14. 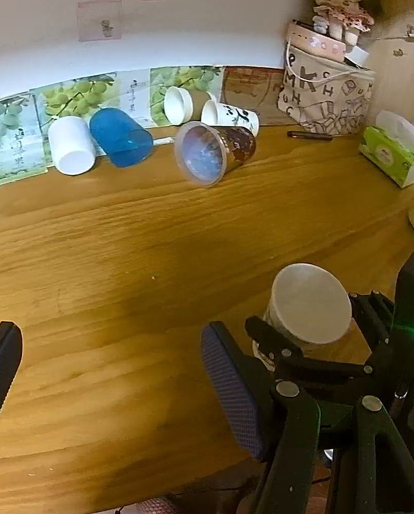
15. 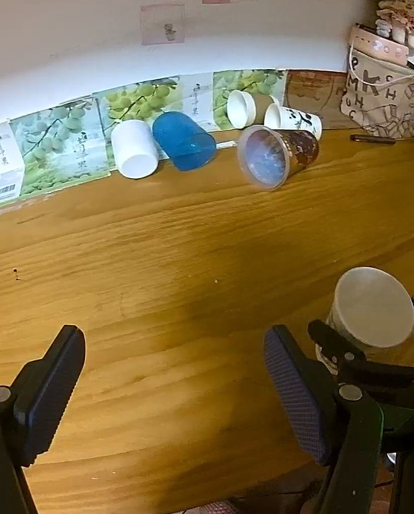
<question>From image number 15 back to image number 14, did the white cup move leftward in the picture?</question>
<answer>yes</answer>
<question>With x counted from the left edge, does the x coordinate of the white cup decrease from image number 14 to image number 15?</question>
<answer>no</answer>
